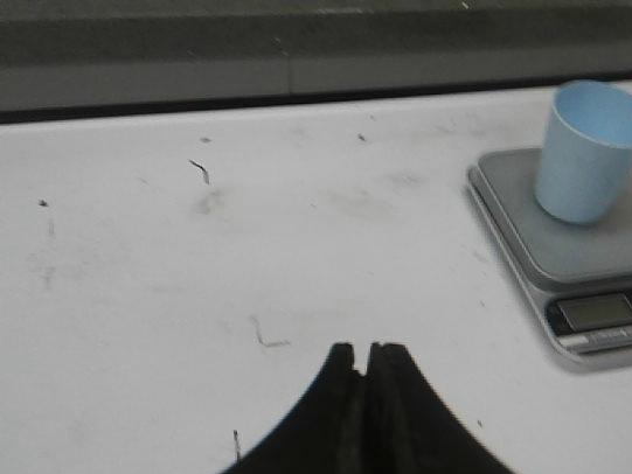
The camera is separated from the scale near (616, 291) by 425 millimetres.
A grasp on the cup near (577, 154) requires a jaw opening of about 66 millimetres.
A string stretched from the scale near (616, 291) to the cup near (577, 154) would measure 108 millimetres.
